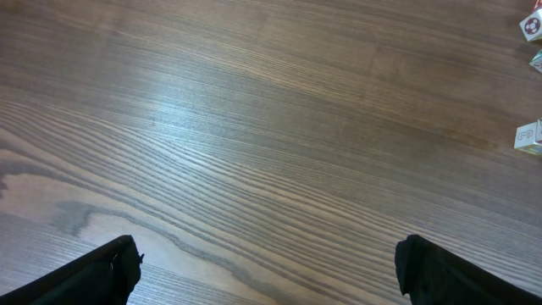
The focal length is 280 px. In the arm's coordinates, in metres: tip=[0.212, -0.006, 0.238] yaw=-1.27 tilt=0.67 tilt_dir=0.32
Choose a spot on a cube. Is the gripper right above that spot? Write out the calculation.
Cube: pixel (528, 144)
Spot straight below the gripper: (272, 223)
Offset right in the image ≈ 0.318 m
Offset up in the image ≈ 0.100 m
Image right, in the arm's axes = (cos(yaw), sin(yaw)) = (cos(-1.27), sin(-1.27)) = (0.296, -0.955)
Image up, in the arm's axes = (-sin(yaw), cos(yaw)) = (0.955, 0.296)
Move = offset right × image right + offset up × image up = 0.318 × (0.296, -0.955) + 0.100 × (0.955, 0.296) = (0.190, -0.274) m
Target = tip + move = (0.212, -0.006) + (0.190, -0.274) = (0.402, -0.280) m
Distance to move = √(0.190² + (-0.274)²) = 0.333 m
Lined up (within 0.02 m)? 0.333 ≥ 0.02, so no
